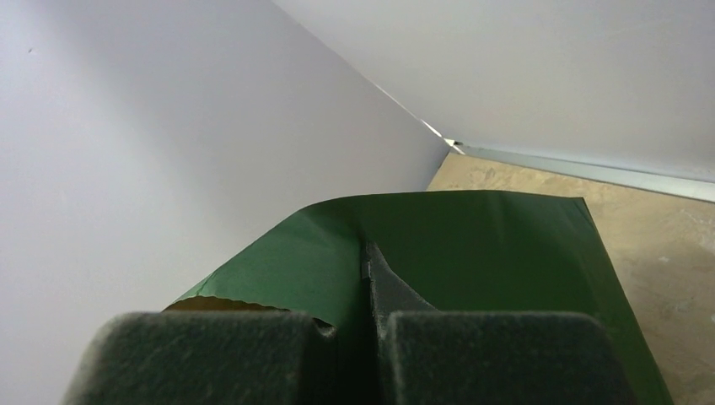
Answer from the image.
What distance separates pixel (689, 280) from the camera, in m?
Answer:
0.350 meters
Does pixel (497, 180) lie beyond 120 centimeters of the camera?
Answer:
nope
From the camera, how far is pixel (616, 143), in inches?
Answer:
16.3 inches
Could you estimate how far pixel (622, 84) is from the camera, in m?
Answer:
0.313 meters
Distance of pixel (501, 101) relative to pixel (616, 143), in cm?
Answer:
14.5 centimeters
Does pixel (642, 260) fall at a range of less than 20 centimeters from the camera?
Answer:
nope
